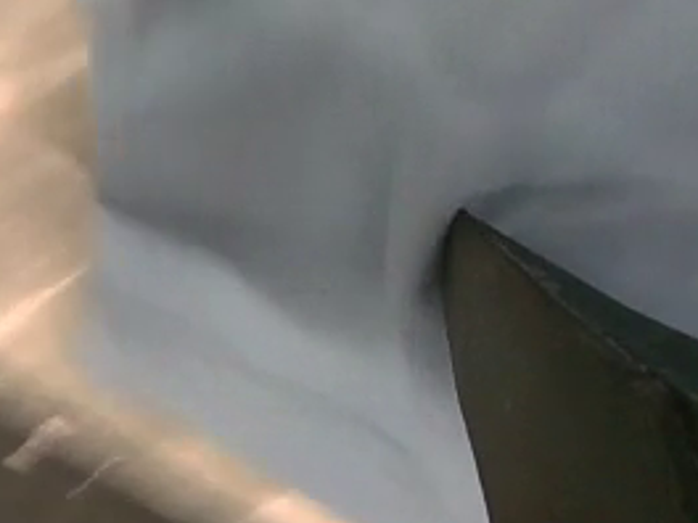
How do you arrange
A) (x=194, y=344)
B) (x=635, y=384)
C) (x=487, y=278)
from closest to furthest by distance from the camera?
(x=635, y=384)
(x=487, y=278)
(x=194, y=344)

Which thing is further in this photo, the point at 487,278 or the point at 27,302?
the point at 27,302

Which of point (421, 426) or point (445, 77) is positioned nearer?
point (445, 77)

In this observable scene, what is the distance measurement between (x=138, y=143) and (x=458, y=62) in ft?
0.17

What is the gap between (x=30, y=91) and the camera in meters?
0.16

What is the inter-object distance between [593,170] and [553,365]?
1.60 inches

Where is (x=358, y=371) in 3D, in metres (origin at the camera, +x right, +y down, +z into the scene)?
(0.001, 0.018, 0.176)

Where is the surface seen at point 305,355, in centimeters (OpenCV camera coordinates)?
(-0.8, 1.5, 17.8)

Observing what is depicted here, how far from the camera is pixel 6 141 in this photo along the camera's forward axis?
0.561 ft

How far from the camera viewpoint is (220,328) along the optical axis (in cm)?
18.0

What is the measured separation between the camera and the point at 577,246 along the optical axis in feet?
0.50

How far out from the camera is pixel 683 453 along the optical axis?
8.4 centimetres

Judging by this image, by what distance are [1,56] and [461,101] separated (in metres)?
0.07

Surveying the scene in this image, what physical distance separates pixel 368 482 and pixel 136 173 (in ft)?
0.23

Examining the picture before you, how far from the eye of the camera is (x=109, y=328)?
190mm

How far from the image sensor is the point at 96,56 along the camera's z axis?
6.06 inches

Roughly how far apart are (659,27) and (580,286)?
0.115ft

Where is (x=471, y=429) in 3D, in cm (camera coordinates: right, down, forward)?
(1.5, 2.1, 14.3)

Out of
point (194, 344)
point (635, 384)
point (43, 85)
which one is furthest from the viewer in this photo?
point (194, 344)

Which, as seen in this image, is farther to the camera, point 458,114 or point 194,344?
point 194,344

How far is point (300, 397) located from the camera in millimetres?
186

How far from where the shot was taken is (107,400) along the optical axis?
20.3cm
